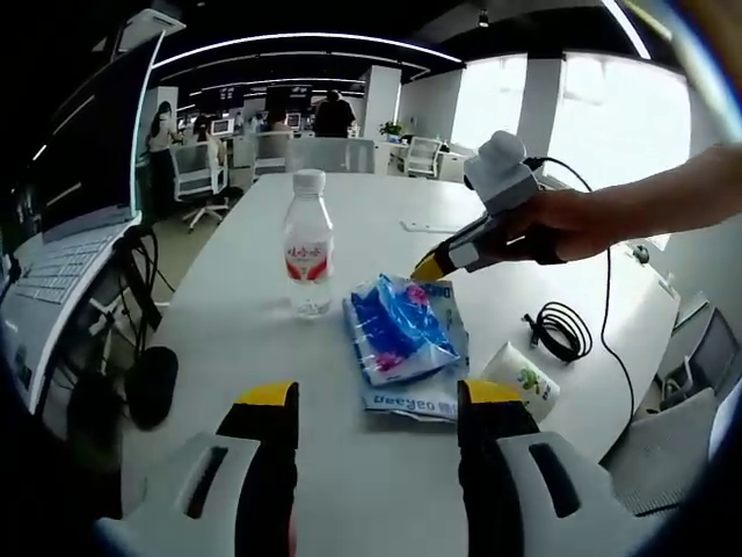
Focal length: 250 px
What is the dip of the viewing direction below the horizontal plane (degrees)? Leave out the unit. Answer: 35
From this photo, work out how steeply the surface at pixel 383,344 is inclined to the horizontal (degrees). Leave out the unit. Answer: 28
